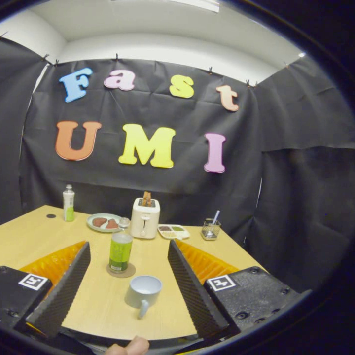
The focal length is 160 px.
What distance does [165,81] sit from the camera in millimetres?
1000

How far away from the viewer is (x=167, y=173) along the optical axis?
1.005m

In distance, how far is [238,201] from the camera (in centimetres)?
112.1

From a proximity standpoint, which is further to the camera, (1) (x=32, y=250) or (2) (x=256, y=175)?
(2) (x=256, y=175)

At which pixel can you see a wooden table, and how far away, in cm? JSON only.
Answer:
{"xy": [10, 246], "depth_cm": 25.2}

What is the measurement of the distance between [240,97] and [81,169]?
1.437m

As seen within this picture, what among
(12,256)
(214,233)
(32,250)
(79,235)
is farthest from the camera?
(214,233)

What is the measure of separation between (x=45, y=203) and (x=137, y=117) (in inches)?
36.79

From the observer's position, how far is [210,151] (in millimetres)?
1069

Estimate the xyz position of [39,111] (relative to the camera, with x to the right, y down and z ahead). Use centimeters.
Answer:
(-90.4, -56.4, 69.2)

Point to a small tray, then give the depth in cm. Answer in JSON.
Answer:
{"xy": [173, 231], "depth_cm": 76.5}

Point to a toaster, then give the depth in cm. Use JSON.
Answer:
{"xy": [144, 217], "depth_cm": 64.9}

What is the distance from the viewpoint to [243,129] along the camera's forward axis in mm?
1136

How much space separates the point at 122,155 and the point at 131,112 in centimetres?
35.8

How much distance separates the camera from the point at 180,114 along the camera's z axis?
1.040 meters

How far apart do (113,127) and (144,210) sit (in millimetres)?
655

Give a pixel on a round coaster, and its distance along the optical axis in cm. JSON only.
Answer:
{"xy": [122, 270], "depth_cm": 38.1}

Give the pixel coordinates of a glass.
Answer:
(211,228)

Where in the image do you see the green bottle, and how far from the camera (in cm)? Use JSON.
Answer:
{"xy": [120, 251], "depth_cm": 37.7}

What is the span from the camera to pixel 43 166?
2.454 feet

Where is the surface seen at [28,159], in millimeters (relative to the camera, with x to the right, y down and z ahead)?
(-975, -158, 705)

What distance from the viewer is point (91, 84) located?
0.853 m

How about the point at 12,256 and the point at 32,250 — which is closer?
the point at 12,256
